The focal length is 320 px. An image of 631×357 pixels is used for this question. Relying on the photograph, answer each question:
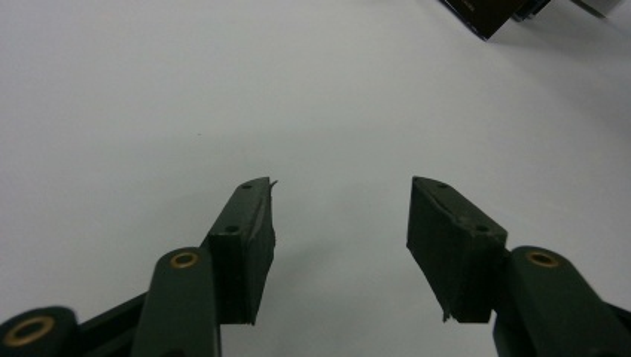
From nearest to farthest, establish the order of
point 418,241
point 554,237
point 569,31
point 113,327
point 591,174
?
point 113,327 → point 418,241 → point 554,237 → point 591,174 → point 569,31

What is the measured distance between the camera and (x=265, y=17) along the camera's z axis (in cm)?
21.5

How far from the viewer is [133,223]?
11.9cm

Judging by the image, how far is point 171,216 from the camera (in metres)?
0.124

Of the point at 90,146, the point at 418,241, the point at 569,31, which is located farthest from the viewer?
the point at 569,31

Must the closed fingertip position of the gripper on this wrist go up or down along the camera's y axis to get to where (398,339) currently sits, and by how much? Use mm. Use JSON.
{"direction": "down", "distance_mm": 51}

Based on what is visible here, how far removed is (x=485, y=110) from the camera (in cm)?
20.5

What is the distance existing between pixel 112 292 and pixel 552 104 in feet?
0.910

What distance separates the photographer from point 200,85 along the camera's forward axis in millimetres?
167

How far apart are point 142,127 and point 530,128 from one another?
0.733 ft

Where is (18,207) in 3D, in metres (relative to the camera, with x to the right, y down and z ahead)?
(-0.107, 0.010, 0.116)

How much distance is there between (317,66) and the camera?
0.194 meters

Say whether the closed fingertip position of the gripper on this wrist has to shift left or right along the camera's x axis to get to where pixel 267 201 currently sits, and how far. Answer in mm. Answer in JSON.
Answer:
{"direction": "left", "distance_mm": 23}

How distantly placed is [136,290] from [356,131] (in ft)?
0.393

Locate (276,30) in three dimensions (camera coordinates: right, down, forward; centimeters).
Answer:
(-2.6, -9.6, 20.8)

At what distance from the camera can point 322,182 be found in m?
0.147

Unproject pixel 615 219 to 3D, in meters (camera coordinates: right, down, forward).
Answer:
(0.162, 0.022, 0.173)

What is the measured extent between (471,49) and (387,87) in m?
0.099

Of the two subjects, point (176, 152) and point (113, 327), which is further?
point (176, 152)

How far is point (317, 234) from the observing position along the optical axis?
0.434 ft

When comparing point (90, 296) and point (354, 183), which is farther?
point (354, 183)

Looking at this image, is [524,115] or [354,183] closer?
[354,183]

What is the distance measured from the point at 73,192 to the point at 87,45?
92 millimetres

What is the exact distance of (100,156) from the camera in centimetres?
13.3

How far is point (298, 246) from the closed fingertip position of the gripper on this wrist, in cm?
2.9

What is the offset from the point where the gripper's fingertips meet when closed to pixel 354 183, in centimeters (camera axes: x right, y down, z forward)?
(0.9, -0.5, 3.7)

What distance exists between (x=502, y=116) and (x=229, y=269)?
0.201 metres
